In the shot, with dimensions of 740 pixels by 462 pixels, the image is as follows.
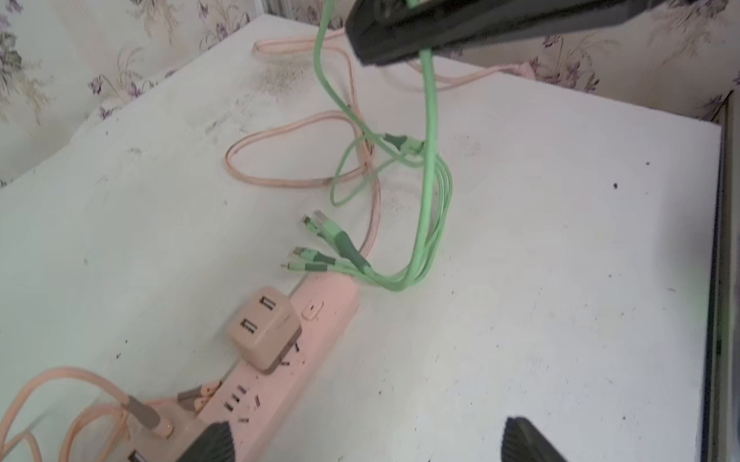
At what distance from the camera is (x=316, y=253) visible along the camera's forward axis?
1.208 ft

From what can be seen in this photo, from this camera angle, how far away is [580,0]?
3.68 inches

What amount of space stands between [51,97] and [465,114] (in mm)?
526

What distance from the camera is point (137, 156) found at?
18.62 inches

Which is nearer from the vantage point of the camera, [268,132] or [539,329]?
[539,329]

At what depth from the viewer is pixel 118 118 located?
524 millimetres

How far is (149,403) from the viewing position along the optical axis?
27.3 centimetres

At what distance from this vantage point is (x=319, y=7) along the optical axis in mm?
713

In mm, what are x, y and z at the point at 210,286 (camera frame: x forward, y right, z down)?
(356, -147, 47)

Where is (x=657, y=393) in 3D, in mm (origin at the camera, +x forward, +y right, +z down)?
(279, 207, 109)

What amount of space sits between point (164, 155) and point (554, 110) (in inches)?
19.10

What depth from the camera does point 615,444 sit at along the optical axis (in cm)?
26.3

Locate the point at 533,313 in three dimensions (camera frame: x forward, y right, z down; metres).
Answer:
(0.321, 0.135, 0.063)

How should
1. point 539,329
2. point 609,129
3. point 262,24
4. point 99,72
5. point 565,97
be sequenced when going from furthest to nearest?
point 262,24
point 99,72
point 565,97
point 609,129
point 539,329

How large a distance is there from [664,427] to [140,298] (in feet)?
1.398

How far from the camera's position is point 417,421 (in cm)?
27.9

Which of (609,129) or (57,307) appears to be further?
(609,129)

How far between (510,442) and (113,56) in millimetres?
660

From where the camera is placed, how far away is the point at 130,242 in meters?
0.395

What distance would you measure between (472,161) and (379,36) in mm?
330

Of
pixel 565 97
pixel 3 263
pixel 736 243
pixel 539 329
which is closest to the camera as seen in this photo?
pixel 539 329

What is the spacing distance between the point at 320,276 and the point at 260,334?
8.6 centimetres
